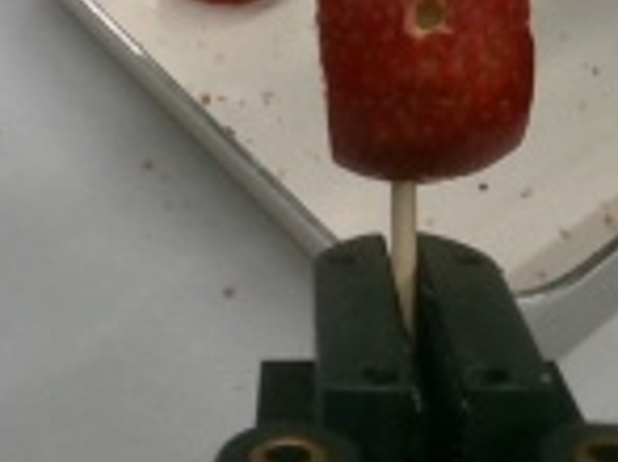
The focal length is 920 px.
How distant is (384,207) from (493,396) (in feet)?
0.34

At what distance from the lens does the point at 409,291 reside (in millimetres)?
91

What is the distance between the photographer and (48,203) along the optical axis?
16.8cm

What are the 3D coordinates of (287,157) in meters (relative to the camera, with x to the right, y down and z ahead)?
(-0.004, -0.014, 0.178)

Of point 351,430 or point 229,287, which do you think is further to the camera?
point 229,287

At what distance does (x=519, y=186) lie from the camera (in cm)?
18.2

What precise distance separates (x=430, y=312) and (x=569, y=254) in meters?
0.10

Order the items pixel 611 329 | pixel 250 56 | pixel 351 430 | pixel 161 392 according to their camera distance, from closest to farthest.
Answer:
pixel 351 430 → pixel 161 392 → pixel 611 329 → pixel 250 56

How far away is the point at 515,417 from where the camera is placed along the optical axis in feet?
0.24

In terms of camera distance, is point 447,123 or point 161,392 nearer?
point 447,123

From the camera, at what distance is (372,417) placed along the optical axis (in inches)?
2.96

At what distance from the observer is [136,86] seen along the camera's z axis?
190 mm

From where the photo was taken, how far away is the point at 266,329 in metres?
0.16

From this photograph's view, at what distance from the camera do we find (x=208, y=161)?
0.18 meters

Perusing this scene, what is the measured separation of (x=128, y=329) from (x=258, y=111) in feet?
0.18

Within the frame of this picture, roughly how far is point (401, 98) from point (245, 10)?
0.441ft

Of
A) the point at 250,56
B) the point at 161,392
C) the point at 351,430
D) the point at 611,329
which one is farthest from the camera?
the point at 250,56

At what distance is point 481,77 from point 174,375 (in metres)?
0.09

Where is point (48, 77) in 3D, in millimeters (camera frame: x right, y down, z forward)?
(-54, -31, 188)

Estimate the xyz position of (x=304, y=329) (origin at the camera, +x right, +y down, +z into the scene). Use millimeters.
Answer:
(-1, 17, 158)

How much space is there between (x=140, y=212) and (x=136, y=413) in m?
0.04

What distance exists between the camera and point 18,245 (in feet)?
0.53

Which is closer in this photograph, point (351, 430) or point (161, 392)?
point (351, 430)
